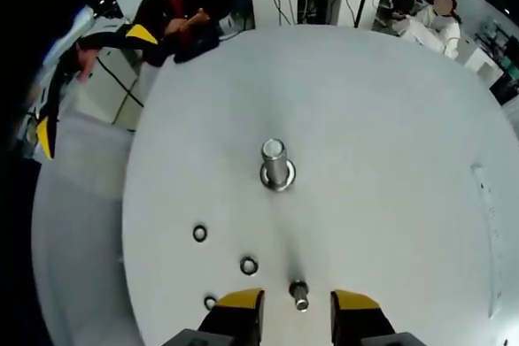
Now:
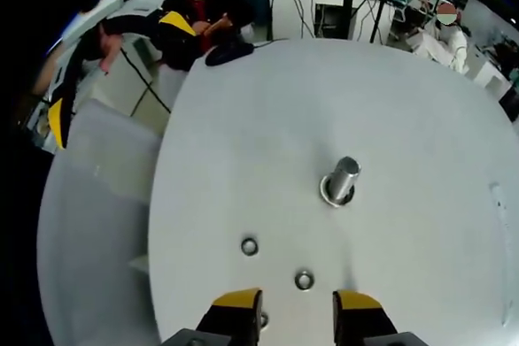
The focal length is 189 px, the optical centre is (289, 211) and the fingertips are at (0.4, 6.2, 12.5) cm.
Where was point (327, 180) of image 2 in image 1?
[265, 165]
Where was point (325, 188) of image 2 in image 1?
[266, 174]
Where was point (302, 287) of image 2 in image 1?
[247, 272]
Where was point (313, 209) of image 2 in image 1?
[258, 195]
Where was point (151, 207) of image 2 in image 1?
[125, 204]
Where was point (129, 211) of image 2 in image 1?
[109, 210]
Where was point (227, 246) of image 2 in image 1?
[182, 235]
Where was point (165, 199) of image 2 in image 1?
[135, 195]
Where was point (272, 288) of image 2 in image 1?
[221, 274]
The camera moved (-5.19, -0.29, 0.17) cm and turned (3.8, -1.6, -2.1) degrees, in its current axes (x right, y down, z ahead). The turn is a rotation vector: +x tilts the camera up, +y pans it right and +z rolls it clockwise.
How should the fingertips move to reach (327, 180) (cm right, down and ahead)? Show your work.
Same point in image 1: (265, 165)
Lens distortion: small
With the camera's turn undone = (265, 165) rotated by (-3.8, 1.6, 2.1) degrees = (272, 177)
Shift in x = 272 - 327 = -55 px
Pixels from centre = 272 - 289 = -17 px
Depth = (focal length · move right - pixels from centre · move ahead) / shift = (189 · (-5.19) - (-17) · 0.17) / (-55) = (-980.91 - (-2.89)) / (-55) = -978.02 / (-55) = 17.8 cm
Right of the camera = (x - centre x) · depth / focal length = (327 - 289) · 17.8 / 189 = 3.6 cm
Down from the camera = (y - centre y) · depth / focal length = (180 - 211) · 17.8 / 189 = -2.9 cm
Offset = (right, down, depth) - fingertips = (3.6, -2.9, 17.8) - (0.4, 6.2, 12.5) = (3.2, -9.1, 5.3) cm
Between the fingers? no
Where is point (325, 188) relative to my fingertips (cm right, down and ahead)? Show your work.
Same point in image 1: (266, 174)
Lens distortion: small
With the camera's turn undone = (266, 174) rotated by (-3.8, 1.6, 2.1) degrees = (273, 186)
Shift in x = 273 - 325 = -52 px
Pixels from centre = 273 - 289 = -16 px
Depth = (focal length · move right - pixels from centre · move ahead) / shift = (189 · (-5.19) - (-16) · 0.17) / (-52) = (-980.91 - (-2.72)) / (-52) = -978.19 / (-52) = 18.8 cm
Right of the camera = (x - centre x) · depth / focal length = (325 - 289) · 18.8 / 189 = 3.6 cm
Down from the camera = (y - centre y) · depth / focal length = (188 - 211) · 18.8 / 189 = -2.3 cm
Offset = (right, down, depth) - fingertips = (3.6, -2.3, 18.8) - (0.4, 6.2, 12.5) = (3.2, -8.5, 6.3) cm
Between the fingers? no
